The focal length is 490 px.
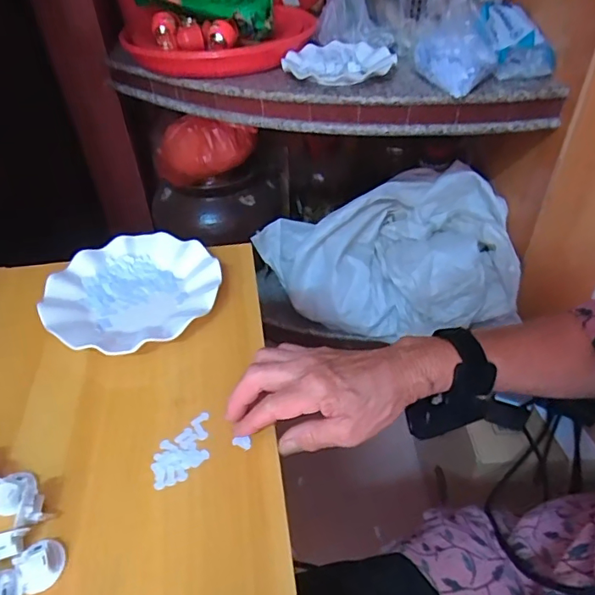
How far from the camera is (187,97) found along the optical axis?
85.5cm

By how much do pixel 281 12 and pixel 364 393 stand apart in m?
0.87

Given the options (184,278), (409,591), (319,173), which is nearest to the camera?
(409,591)

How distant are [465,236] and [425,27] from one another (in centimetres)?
36.4

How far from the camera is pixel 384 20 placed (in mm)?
881

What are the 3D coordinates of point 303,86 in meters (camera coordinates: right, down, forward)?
(0.009, -0.333, 0.775)

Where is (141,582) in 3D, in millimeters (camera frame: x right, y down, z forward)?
(-105, 192, 331)

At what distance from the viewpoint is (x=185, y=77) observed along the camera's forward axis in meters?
0.82

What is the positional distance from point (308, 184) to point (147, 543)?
103.4cm

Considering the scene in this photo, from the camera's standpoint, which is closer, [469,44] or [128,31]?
[469,44]

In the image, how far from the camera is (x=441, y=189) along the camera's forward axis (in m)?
0.99

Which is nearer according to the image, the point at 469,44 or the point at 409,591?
the point at 409,591

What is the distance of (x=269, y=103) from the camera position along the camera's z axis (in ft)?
2.58

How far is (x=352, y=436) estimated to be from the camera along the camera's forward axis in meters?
0.37

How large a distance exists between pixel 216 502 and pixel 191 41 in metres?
0.77

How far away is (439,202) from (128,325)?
0.72 metres

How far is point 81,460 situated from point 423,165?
896mm

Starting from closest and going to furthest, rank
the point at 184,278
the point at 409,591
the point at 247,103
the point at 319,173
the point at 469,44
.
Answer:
the point at 409,591 < the point at 184,278 < the point at 469,44 < the point at 247,103 < the point at 319,173

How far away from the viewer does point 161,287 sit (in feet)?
1.83

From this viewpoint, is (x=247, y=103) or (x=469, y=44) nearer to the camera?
(x=469, y=44)

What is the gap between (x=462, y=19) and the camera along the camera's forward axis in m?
0.73

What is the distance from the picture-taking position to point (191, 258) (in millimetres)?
575

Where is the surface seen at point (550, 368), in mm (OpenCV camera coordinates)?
(204, 57, 398)
